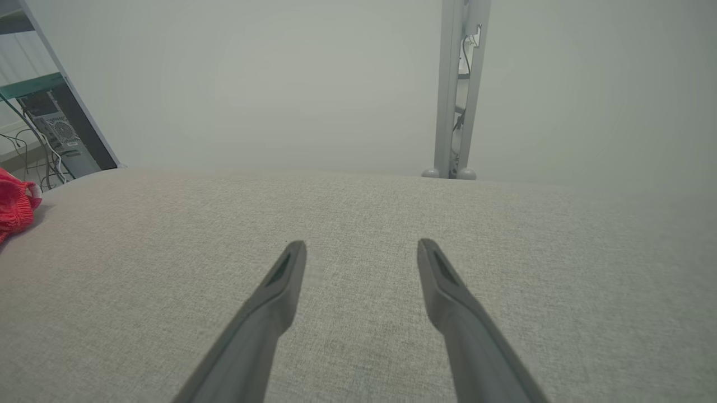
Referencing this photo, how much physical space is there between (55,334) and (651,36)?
2.554 feet

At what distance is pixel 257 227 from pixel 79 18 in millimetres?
836

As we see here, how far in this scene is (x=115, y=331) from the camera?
184 mm

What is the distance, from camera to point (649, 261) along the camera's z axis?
19.1cm

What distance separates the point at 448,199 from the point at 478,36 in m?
0.36

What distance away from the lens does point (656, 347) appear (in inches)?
5.55

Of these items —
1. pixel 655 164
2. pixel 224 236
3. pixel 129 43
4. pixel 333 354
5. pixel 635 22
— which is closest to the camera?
pixel 333 354

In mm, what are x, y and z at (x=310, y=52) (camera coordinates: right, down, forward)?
(-92, -343, 541)

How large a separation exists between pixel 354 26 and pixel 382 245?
0.47 meters

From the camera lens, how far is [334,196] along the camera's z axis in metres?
0.31

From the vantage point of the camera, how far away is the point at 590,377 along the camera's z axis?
5.24 inches

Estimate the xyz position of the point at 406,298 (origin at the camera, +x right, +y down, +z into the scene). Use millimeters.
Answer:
(33, 48, 181)

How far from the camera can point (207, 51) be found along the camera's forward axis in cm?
59.4

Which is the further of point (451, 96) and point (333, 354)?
point (451, 96)

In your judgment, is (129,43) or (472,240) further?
(129,43)

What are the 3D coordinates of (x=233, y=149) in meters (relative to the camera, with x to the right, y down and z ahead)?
(-0.331, -0.202, 0.737)

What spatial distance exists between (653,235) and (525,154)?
1.245 ft

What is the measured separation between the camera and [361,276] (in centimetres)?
20.0

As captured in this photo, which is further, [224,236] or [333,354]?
[224,236]

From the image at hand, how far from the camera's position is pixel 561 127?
49.9 cm

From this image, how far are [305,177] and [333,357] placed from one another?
0.845ft

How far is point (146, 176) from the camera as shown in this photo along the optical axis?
0.44 metres

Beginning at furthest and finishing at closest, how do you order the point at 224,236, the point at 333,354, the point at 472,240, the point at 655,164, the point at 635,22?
the point at 655,164 > the point at 635,22 > the point at 224,236 > the point at 472,240 > the point at 333,354
